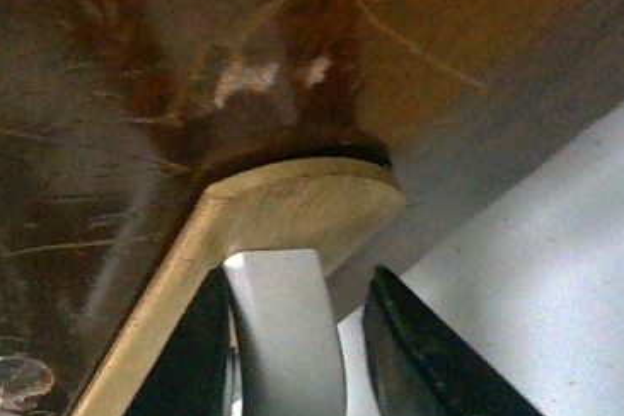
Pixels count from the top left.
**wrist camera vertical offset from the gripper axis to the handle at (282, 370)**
0.002 meters down

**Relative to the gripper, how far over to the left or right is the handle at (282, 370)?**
0.001 meters to the right

